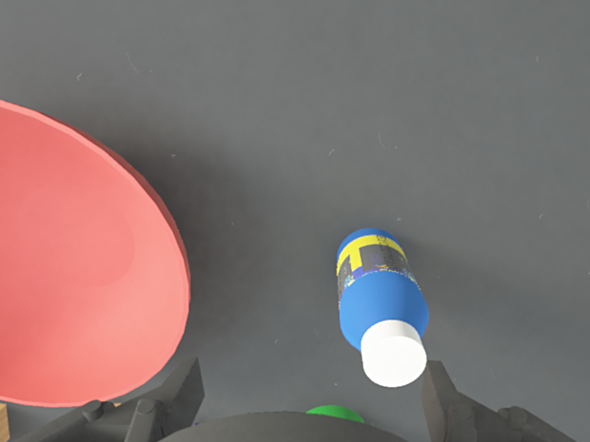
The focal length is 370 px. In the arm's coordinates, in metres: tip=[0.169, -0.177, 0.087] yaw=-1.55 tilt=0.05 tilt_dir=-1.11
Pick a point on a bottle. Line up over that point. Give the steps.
Bottle: pixel (382, 306)
Spot straight below the gripper: (320, 224)
Offset right in the picture ~ 0.033 m
Offset up in the picture ~ -0.011 m
Picture right, in the arm's axes = (cos(yaw), sin(yaw)) = (cos(-1.55), sin(-1.55)) = (0.021, -1.000)
Picture up, in the arm's axes = (-sin(yaw), cos(yaw)) = (1.000, 0.021)
Move = offset right * picture right + offset up * picture up = 0.033 * (0.021, -1.000) + (-0.011) * (1.000, 0.021) = (-0.010, -0.033) m
Goal = tip + move = (0.169, -0.177) + (-0.010, -0.033) = (0.159, -0.210) m
Distance to move = sqrt((-0.010)**2 + (-0.033)**2) = 0.034 m
Lined up already (within 0.02 m)? 0.034 >= 0.02, so no
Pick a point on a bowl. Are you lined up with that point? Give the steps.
Bowl: pixel (80, 267)
Spot straight below the gripper: (320, 224)
Offset right in the picture ~ -0.179 m
Offset up in the picture ~ -0.032 m
Picture right, in the arm's axes = (cos(yaw), sin(yaw)) = (cos(-1.55), sin(-1.55)) = (0.021, -1.000)
Picture up, in the arm's axes = (-sin(yaw), cos(yaw)) = (1.000, 0.021)
Move = offset right * picture right + offset up * picture up = -0.179 * (0.021, -1.000) + (-0.032) * (1.000, 0.021) = (-0.036, 0.178) m
Goal = tip + move = (0.169, -0.177) + (-0.036, 0.178) = (0.133, 0.001) m
Distance to move = sqrt((-0.036)**2 + 0.178**2) = 0.182 m
Lined up (within 0.02 m)? 0.182 >= 0.02, so no
